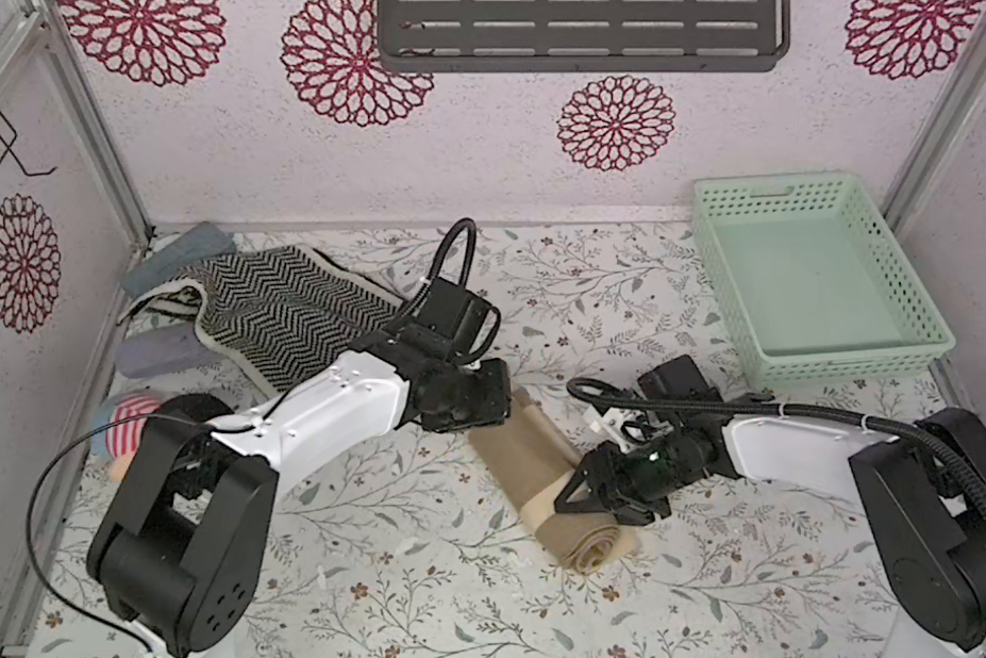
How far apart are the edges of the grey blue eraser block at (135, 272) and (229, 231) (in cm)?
14.6
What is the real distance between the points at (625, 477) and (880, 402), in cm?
42.4
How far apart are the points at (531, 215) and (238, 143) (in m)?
0.458
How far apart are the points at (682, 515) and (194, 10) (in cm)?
86.4
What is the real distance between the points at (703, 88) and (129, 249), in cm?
91.2
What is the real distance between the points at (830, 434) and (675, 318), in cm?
53.7
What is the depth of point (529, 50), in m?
0.951
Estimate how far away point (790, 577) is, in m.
0.892
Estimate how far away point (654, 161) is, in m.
1.203
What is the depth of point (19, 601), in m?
0.912
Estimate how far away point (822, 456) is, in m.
0.600
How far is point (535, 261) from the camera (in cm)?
120.4
